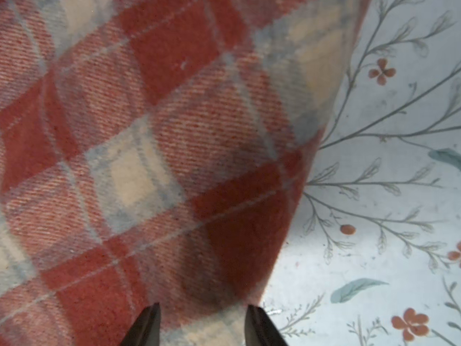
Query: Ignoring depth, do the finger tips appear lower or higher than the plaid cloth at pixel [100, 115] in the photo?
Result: lower
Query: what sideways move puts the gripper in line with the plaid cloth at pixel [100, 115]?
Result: left: 5.4 centimeters
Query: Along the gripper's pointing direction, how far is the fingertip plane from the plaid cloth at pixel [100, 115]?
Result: 5.7 centimeters
